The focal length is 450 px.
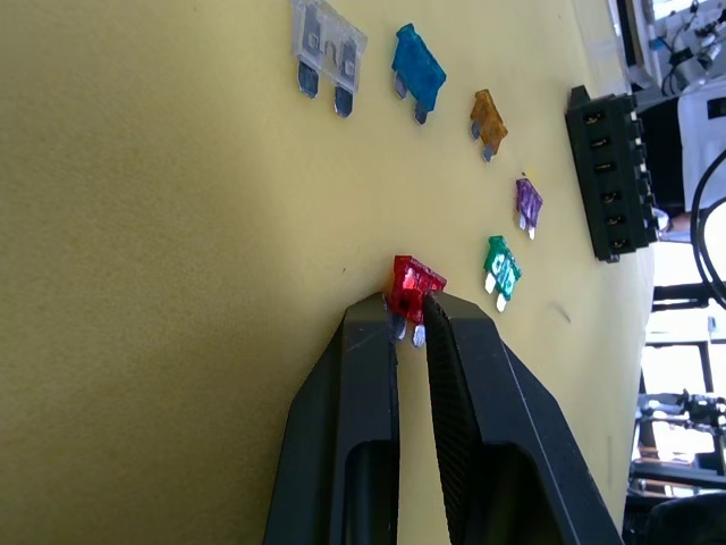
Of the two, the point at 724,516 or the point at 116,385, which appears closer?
the point at 116,385

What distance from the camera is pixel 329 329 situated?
8.8 centimetres

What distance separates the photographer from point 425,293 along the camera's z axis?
10.3 centimetres

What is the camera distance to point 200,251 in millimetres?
71

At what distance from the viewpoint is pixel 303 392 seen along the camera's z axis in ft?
0.243

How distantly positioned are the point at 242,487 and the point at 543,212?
0.603 feet

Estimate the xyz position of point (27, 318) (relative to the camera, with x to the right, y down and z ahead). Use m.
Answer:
(-0.041, 0.006, 0.054)

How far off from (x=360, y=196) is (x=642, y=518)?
387 millimetres

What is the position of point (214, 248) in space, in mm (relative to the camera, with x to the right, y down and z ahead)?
(-24, -4, 72)

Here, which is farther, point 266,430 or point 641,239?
point 641,239

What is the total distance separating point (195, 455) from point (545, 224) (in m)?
0.186

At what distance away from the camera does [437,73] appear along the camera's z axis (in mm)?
126

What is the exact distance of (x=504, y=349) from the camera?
0.073 meters

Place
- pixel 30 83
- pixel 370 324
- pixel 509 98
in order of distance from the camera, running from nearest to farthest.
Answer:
pixel 30 83 < pixel 370 324 < pixel 509 98

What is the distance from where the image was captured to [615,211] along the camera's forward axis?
0.272 metres

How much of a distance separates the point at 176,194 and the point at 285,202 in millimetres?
21

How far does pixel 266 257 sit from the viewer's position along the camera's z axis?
0.079m
